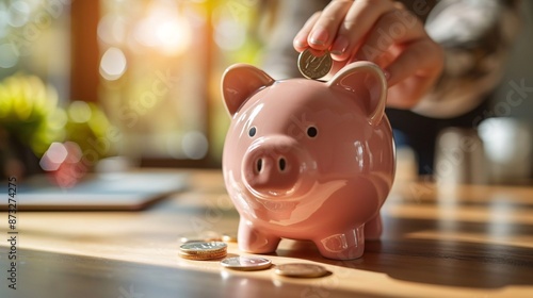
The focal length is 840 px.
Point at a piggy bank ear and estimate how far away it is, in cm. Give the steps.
Position in the image: (364, 86)
Endpoints: (346, 65), (384, 113)
Span in the image = √((384 - 346)² + (113 - 65)²) = 61 px
Actual span ≈ 3.6 cm
Depth = focal length · actual span / span in the image = 840 · 3.6 / 61 = 49.6 cm
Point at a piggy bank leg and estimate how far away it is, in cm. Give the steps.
Position in the image: (342, 244)
Endpoints: (319, 249), (364, 239)
Span in the image = √((364 - 319)² + (249 - 239)²) = 46 px
Actual span ≈ 2.7 cm
Depth = focal length · actual span / span in the image = 840 · 2.7 / 46 = 49.3 cm
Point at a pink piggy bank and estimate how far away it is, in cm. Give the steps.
Position in the image: (307, 158)
Endpoints: (296, 79), (324, 255)
Span in the image = √((324 - 296)² + (255 - 79)²) = 178 px
Actual span ≈ 10.4 cm
Depth = focal length · actual span / span in the image = 840 · 10.4 / 178 = 49.1 cm
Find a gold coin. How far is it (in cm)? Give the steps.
Position in the image: (301, 270)
Endpoints: (275, 269), (327, 271)
Span in the image = √((327 - 275)² + (271 - 269)²) = 52 px
Actual span ≈ 2.8 cm
Depth = focal length · actual span / span in the image = 840 · 2.8 / 52 = 45.2 cm
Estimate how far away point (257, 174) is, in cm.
46.3
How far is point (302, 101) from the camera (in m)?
0.478
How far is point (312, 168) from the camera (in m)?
0.468
